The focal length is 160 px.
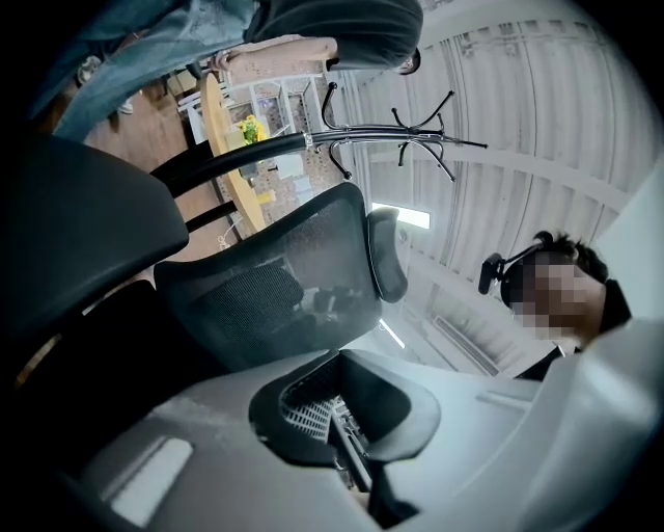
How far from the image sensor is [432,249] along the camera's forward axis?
7.433 ft

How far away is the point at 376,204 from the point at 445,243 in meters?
1.188

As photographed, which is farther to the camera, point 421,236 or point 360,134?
point 421,236

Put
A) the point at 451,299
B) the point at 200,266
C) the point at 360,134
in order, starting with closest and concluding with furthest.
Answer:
the point at 200,266, the point at 360,134, the point at 451,299

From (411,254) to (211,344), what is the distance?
2.891 metres

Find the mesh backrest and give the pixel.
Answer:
(280, 282)

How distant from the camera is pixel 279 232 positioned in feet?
1.005

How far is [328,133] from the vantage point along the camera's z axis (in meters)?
0.329

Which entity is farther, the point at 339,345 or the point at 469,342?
the point at 469,342

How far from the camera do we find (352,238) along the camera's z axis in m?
0.429

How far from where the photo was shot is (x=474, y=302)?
5.410 ft

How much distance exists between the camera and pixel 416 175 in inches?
75.65

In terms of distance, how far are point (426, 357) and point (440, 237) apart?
8.180 ft

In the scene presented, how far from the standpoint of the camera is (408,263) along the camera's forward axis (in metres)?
2.600

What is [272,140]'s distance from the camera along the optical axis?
0.289m

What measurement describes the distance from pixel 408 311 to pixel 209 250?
132.75 inches

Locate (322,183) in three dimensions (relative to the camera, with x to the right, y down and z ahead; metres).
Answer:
(-0.258, -1.540, 2.592)

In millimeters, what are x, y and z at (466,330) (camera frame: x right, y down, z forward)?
(2103, 998, 2022)
